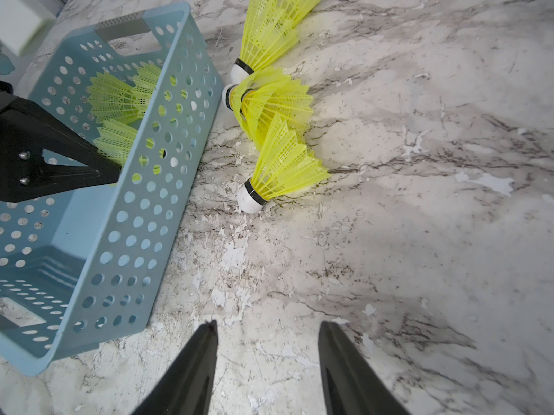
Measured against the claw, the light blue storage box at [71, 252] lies left.
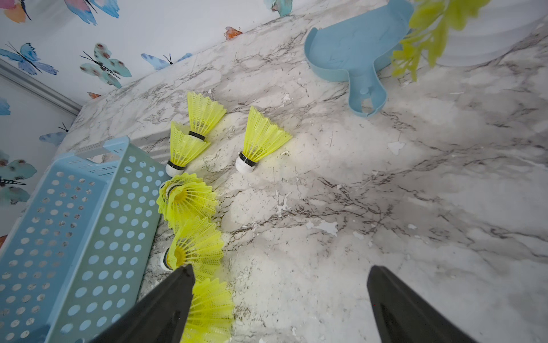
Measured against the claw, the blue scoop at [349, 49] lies right.
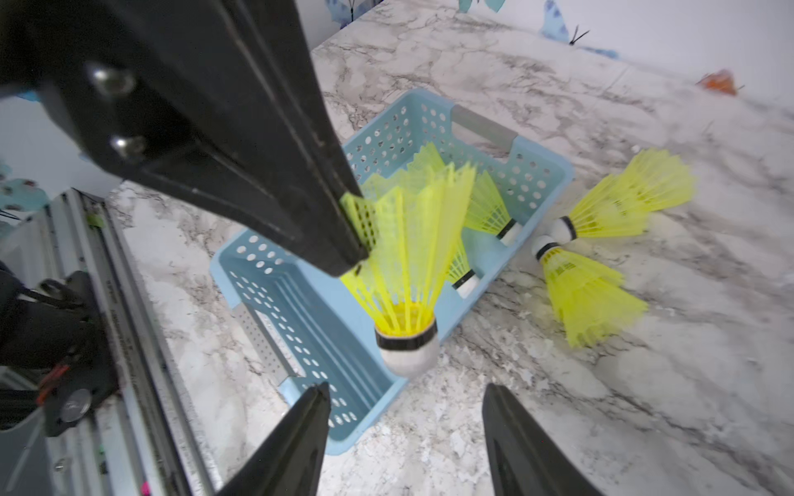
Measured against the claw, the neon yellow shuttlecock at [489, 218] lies right.
